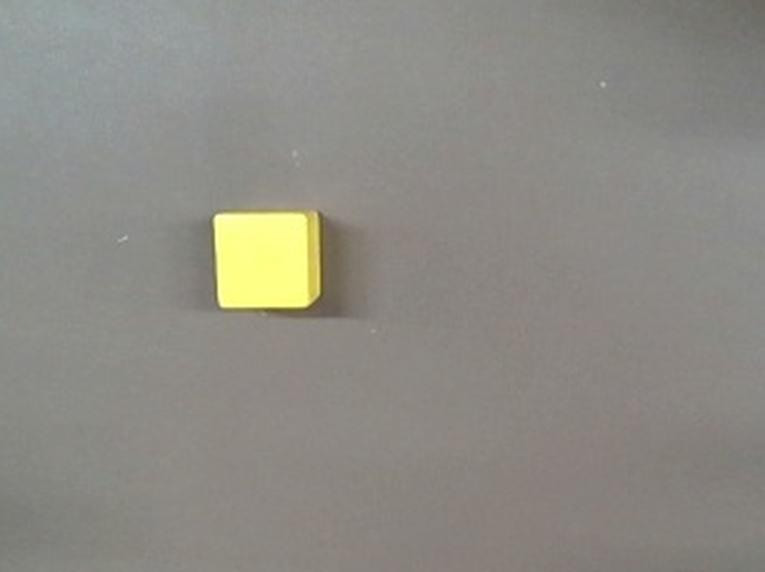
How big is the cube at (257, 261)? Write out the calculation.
Real span ~ 5.7 cm
Endpoints: (213, 261), (321, 261)
Span in pixels = 321 - 213 = 108 px
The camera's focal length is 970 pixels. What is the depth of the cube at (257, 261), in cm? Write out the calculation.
Distance from the camera = focal length * real span / span in pixels = 970 * 5.7 / 108 = 51.2 cm
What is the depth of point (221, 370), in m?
0.578
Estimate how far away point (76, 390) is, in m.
0.586
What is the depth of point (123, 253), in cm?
56.4
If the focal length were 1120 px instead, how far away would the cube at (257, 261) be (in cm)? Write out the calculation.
Distance from the camera = focal length * real span / span in pixels = 1120 * 5.7 / 108 = 59.1 cm
